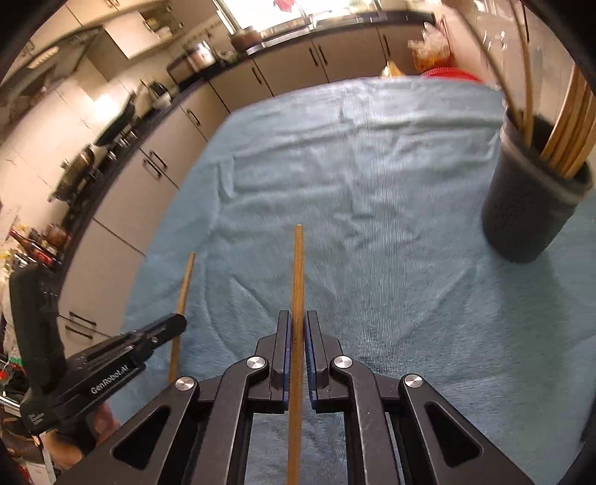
Subtracting the depth of the spot at pixel (192, 396) from that of the spot at pixel (418, 100) gives 20 cm.
Subtracting the depth of the spot at pixel (398, 75) from that of the spot at pixel (136, 125) gives 45 cm.
Subtracting the depth of the spot at pixel (209, 403) from that of the spot at pixel (452, 330) gives 7 cm.
Looking through the camera, the spot at pixel (180, 330) is about 18 cm away.
